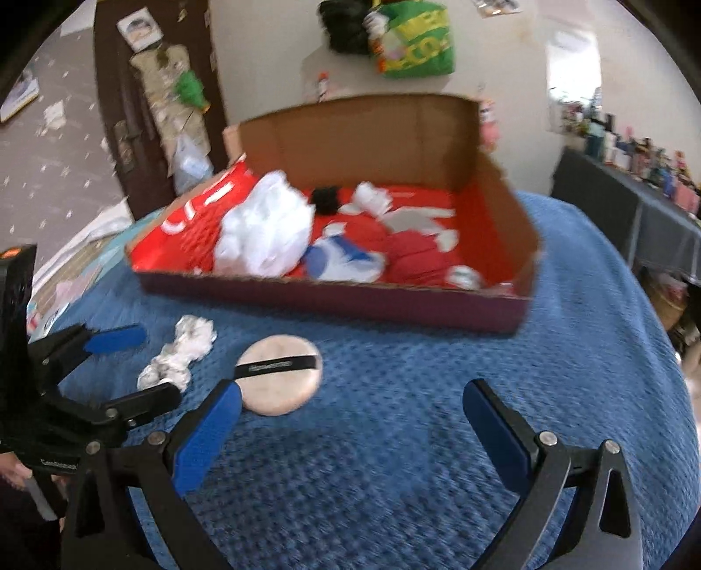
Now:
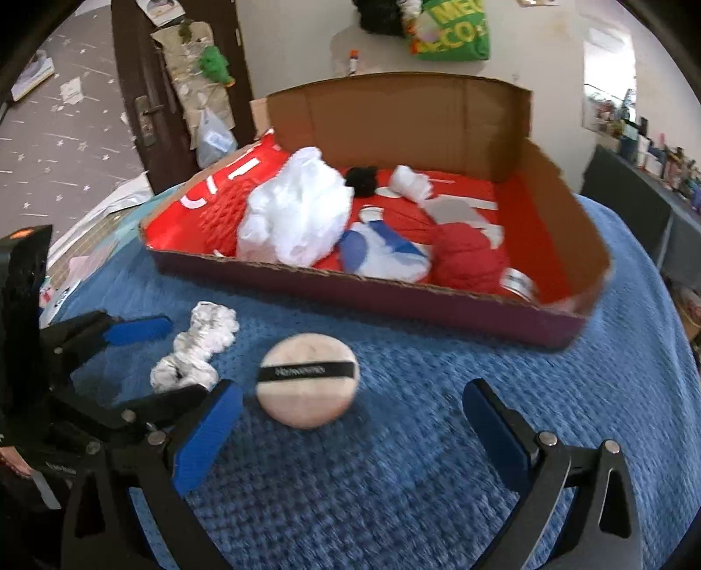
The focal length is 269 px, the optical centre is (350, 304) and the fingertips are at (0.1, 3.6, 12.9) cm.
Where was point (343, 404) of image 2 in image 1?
[308, 391]
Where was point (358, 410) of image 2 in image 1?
[321, 397]
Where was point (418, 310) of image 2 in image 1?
[372, 308]
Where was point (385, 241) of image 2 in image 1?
[344, 251]
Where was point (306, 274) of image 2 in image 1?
[271, 282]
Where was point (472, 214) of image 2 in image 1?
[427, 222]
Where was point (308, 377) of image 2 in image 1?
[277, 370]
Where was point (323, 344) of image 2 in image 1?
[289, 343]
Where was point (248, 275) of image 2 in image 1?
[223, 288]
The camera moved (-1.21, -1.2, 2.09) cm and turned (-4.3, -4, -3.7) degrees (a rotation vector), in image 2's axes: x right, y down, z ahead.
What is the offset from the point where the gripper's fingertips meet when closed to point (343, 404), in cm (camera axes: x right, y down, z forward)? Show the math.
Match in image 1: (308, 391)
Lens distortion: small
With the camera's turn undone = (308, 391) rotated by (4.3, 4, 3.7) degrees = (323, 366)
Shift in y = 366 − 404 = -38 px
Pixels from centre = 366 − 304 = 62 px
Depth = (focal length × move down − pixels from centre × move ahead) / shift = (269 × (-1.2) − 62 × 2.09) / (-38) = (-322.8 − 129.58) / (-38) = -452.38 / (-38) = 11.9 cm
Right of the camera ≈ -0.3 cm
Down from the camera ≈ 4.6 cm
Offset = (right, down, depth) − fingertips = (-0.3, 4.6, 11.9) − (0.1, 3.6, 12.9) = (-0.4, 1.0, -1.0) cm
Between the fingers? yes
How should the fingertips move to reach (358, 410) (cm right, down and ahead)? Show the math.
Match in image 1: (321, 397)
Lens distortion: small
With the camera's turn undone = (321, 397) rotated by (4.3, 4, 3.7) degrees = (335, 373)
Shift in y = 373 − 410 = -37 px
Pixels from centre = 373 − 304 = 69 px
Depth = (focal length × move down − pixels from centre × move ahead) / shift = (269 × (-1.2) − 69 × 2.09) / (-37) = (-322.8 − 144.21) / (-37) = -467.01 / (-37) = 12.6 cm
Right of the camera ≈ 0.4 cm
Down from the camera ≈ 5.2 cm
Offset = (right, down, depth) − fingertips = (0.4, 5.2, 12.6) − (0.1, 3.6, 12.9) = (0.3, 1.6, -0.3) cm
Between the fingers? maybe
